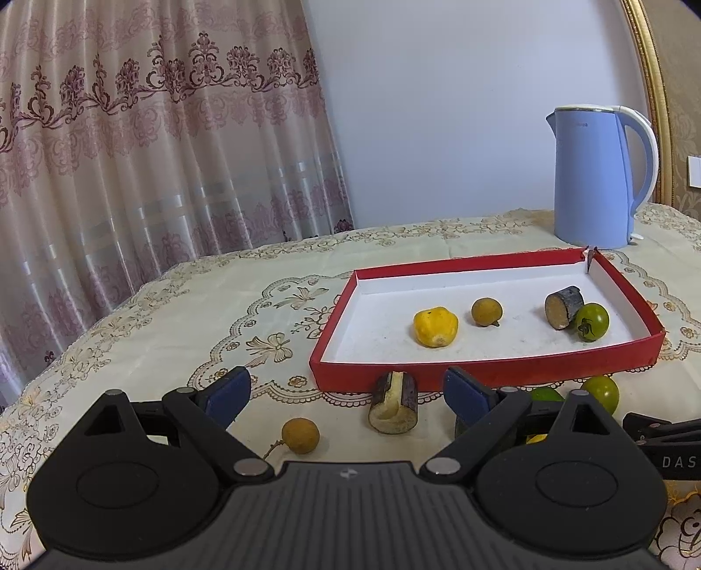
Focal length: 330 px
- range to pixel (x=336, y=145): 134 cm
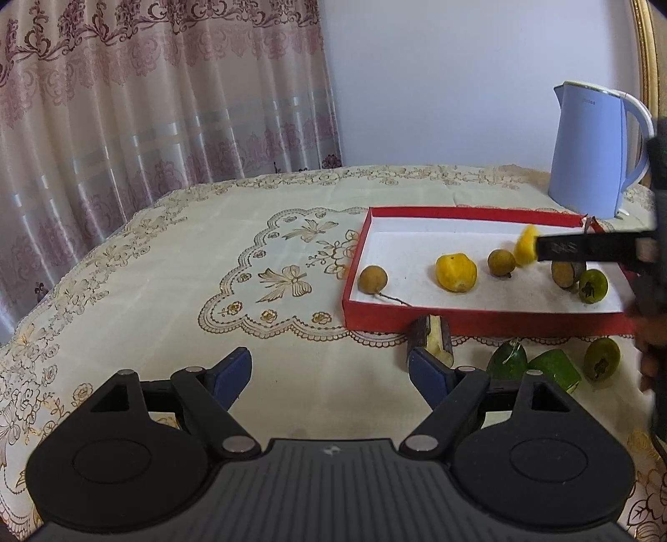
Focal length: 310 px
- range to pixel (x=379, y=176): 59 cm
